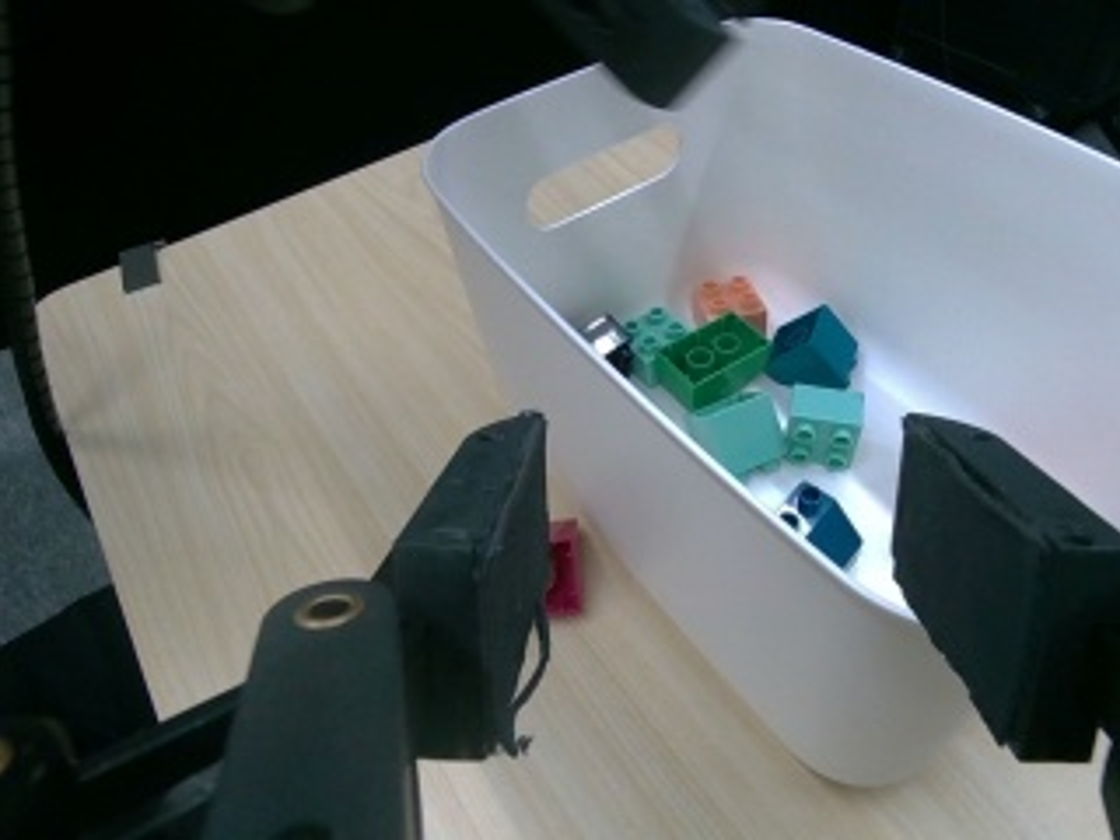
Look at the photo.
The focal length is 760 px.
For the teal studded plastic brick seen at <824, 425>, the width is 3.1 centimetres.
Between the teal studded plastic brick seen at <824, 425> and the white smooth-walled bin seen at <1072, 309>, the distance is 10.5 centimetres.
